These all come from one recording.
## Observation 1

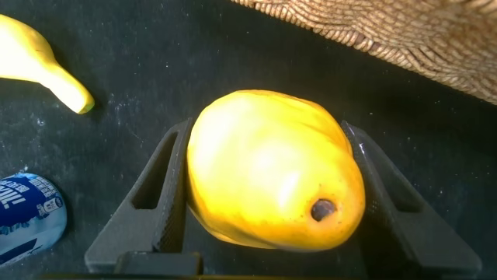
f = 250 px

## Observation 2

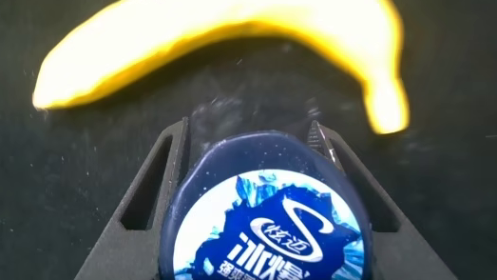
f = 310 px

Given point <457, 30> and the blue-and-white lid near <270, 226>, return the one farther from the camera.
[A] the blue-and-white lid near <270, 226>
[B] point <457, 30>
[B]
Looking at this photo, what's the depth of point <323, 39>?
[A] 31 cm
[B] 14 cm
[B]
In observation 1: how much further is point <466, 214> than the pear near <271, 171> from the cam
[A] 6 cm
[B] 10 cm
[A]
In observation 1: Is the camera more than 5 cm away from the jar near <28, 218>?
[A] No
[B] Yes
[B]
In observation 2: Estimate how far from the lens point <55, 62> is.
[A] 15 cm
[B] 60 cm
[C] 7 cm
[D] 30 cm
[A]
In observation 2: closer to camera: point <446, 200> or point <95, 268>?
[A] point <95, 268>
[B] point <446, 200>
[A]
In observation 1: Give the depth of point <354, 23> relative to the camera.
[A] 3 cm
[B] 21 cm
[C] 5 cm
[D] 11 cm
[D]
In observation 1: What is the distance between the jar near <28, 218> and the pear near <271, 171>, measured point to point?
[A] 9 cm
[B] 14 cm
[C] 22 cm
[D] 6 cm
[B]
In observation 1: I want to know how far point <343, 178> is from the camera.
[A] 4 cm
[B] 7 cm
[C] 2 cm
[B]
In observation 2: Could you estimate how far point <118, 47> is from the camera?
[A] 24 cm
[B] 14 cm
[B]
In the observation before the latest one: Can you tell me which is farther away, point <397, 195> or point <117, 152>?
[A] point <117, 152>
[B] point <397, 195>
[A]
